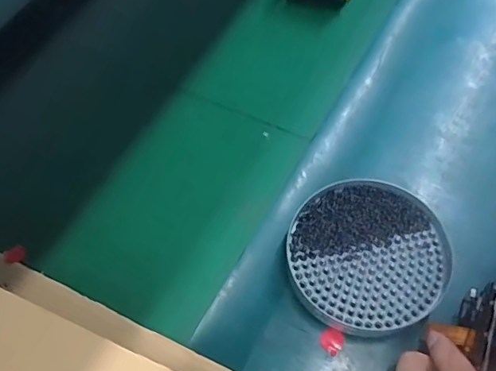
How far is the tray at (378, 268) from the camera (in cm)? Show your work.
Edge pixels: (285, 259), (452, 259)
Real size ≈ 12.0 cm
Size in the image = 452 − 285 = 167 px
Focal length ≈ 490 px
Distance from the camera = focal length × real size / size in the image = 490 × 12.0 / 167 = 35.2 cm
